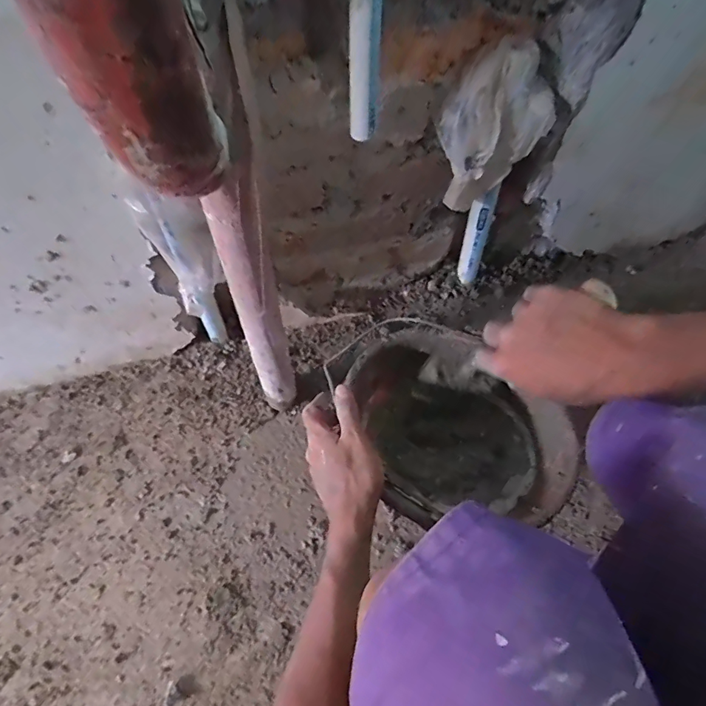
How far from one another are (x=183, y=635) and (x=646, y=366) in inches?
21.62

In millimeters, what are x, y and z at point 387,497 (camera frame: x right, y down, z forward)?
(34, 141, 447)

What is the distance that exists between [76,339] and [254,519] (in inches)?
12.74

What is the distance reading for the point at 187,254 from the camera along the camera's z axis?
1.625 feet

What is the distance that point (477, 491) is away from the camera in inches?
20.21

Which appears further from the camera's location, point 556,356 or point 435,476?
point 435,476

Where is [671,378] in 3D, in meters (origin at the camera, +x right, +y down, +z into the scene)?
(0.224, 0.018, 0.322)

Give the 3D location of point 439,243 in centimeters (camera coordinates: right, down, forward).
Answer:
(13.1, -16.6, 69.2)

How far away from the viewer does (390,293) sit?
745 millimetres

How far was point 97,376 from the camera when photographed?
66.9 cm

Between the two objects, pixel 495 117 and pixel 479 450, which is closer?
pixel 495 117

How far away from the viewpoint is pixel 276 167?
1.622ft

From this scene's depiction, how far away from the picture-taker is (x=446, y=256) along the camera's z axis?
0.722m

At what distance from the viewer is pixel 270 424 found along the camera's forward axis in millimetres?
642

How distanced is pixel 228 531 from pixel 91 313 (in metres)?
0.318

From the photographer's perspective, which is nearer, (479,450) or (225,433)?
(479,450)

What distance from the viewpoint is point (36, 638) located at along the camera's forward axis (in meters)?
0.518

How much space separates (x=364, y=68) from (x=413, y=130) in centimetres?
11.4

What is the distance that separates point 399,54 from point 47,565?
0.703m

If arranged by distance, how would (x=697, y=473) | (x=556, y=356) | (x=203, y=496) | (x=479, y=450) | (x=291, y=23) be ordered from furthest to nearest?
(x=203, y=496) → (x=479, y=450) → (x=291, y=23) → (x=556, y=356) → (x=697, y=473)

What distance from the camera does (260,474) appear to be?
613 mm

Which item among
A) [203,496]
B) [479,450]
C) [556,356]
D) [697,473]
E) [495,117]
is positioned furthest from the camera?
[203,496]

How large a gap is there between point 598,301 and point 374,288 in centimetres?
40.7
